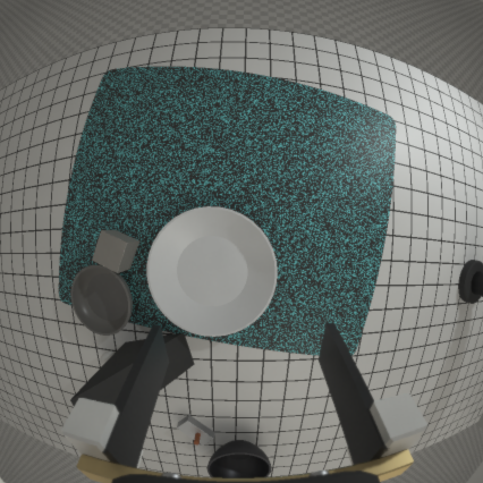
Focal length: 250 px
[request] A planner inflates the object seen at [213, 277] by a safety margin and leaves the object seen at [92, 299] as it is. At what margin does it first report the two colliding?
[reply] 3.3 cm.
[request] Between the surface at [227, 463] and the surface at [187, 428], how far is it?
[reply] 12.7 cm.
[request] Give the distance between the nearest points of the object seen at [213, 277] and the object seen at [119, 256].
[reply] 2.7 cm.
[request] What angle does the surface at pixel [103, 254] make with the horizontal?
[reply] 0°.
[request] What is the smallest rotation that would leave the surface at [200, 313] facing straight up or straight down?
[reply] 28°.
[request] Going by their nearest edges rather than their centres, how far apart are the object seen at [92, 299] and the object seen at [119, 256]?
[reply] 0.5 cm.
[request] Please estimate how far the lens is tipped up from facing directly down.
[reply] 2°.
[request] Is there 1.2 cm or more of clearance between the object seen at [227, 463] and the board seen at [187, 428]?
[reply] Yep.
